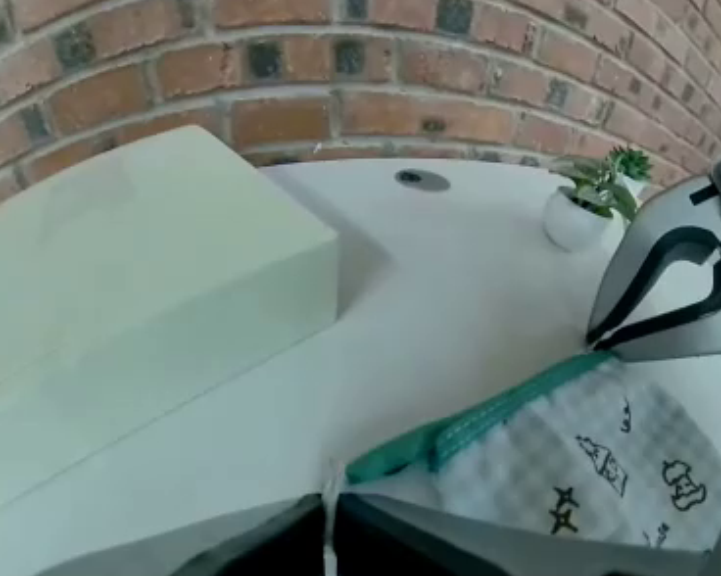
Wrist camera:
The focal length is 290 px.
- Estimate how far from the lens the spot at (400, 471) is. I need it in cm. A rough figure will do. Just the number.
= 10
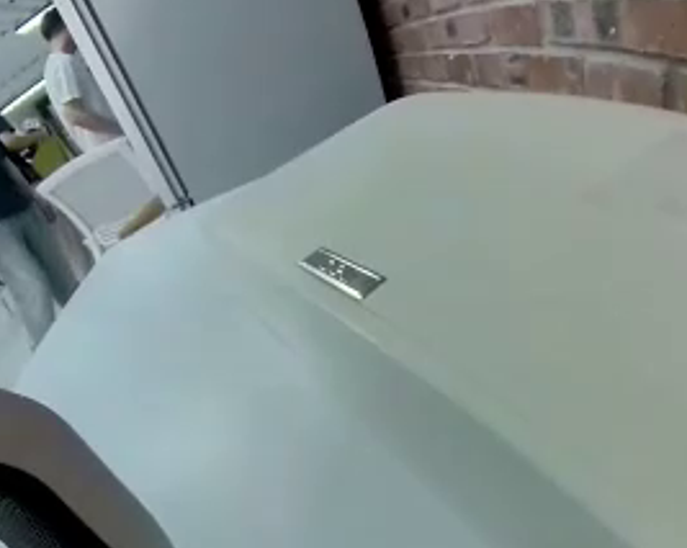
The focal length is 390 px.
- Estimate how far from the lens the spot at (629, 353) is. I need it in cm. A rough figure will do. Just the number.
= 7
